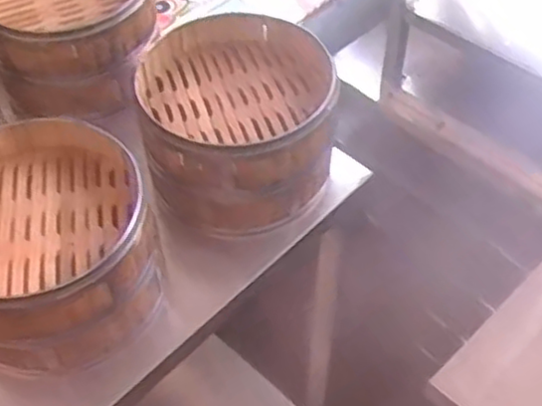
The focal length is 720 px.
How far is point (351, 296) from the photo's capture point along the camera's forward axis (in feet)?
4.471

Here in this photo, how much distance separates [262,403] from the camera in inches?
60.28

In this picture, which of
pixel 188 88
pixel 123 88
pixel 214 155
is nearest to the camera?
pixel 214 155

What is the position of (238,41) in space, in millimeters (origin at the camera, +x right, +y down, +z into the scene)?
(-39, -190, 852)

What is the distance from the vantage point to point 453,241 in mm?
1237

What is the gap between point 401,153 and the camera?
1309 mm

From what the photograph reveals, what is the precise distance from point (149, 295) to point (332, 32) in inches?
32.11

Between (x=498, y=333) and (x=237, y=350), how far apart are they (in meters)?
0.534

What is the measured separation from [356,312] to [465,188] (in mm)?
296

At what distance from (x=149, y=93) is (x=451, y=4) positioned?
0.630 m

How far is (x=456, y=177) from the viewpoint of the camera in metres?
1.262

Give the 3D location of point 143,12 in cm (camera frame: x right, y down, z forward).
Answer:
(-15.5, -23.2, 87.8)

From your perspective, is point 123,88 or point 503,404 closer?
point 123,88

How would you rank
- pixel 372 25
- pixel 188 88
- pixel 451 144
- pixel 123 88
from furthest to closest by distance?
pixel 372 25, pixel 451 144, pixel 123 88, pixel 188 88

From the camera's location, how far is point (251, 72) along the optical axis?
0.831 m

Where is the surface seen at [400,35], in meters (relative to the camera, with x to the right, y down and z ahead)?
(0.213, -0.276, 1.203)

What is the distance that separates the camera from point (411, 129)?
4.230 ft

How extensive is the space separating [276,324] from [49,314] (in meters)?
0.931

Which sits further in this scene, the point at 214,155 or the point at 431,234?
the point at 431,234

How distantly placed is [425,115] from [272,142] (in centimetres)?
62.8

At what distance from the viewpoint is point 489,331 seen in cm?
141.8

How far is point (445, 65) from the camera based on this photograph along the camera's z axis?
147.3 cm

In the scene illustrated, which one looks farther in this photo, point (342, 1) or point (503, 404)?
point (503, 404)
